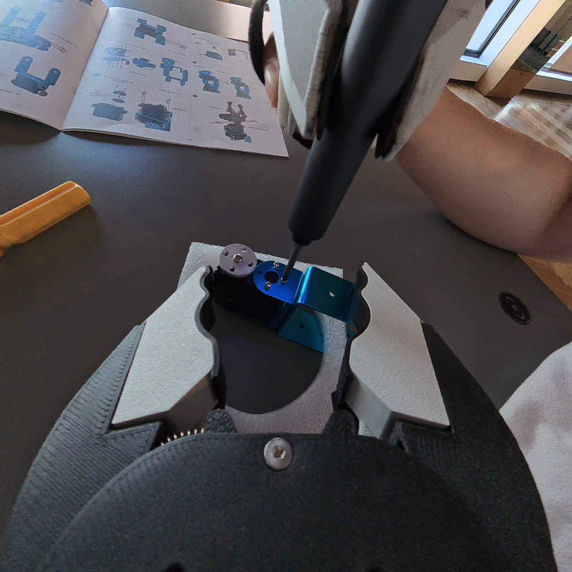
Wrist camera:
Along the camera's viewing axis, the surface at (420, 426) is 0.06 m out.
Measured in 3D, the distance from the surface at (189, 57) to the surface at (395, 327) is 0.44 m.
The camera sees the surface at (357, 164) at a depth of 0.08 m.
